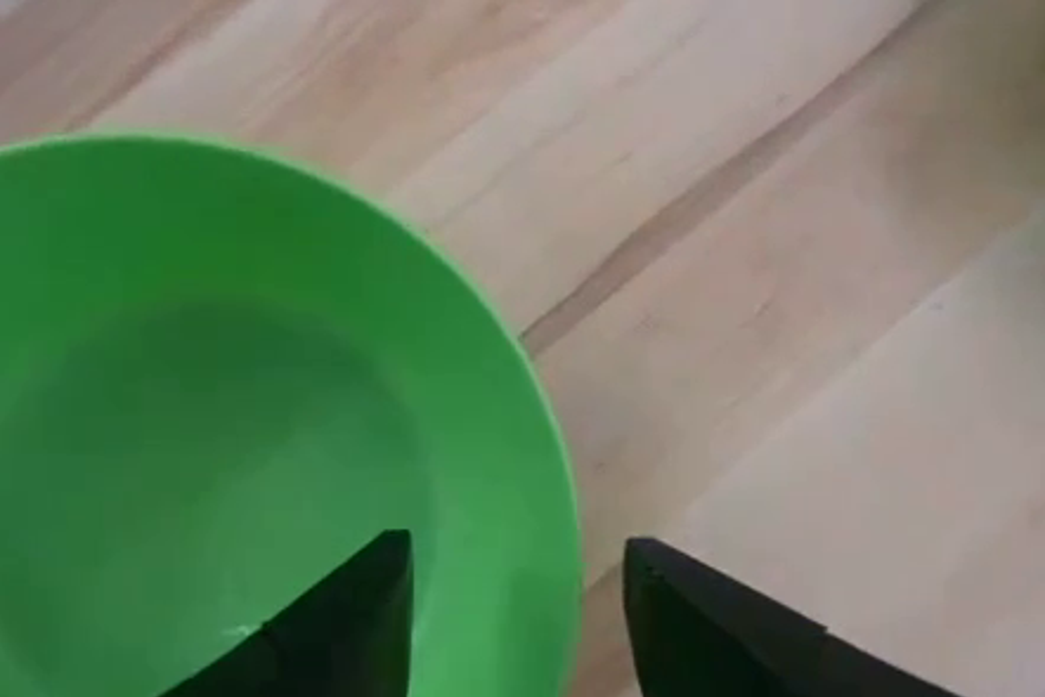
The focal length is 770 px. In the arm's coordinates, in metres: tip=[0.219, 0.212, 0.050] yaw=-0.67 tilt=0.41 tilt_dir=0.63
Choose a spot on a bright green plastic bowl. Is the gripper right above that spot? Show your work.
Bright green plastic bowl: at (121, 374)
Where the gripper would land: (488, 544)
Offset right in the picture ≈ -0.068 m
Offset up in the picture ≈ 0.031 m
Picture right, in the arm's axes = (cos(yaw), sin(yaw)) = (cos(-0.67), sin(-0.67)) = (0.784, -0.621)
Picture up, in the arm's axes = (-sin(yaw), cos(yaw)) = (0.621, 0.784)
Move = offset right * picture right + offset up * picture up = -0.068 * (0.784, -0.621) + 0.031 * (0.621, 0.784) = (-0.034, 0.067) m
Goal = tip + move = (0.219, 0.212) + (-0.034, 0.067) = (0.185, 0.279) m
Distance to move = sqrt((-0.034)^2 + 0.067^2) = 0.075 m
Lined up (within 0.02 m)? 0.075 >= 0.02, so no
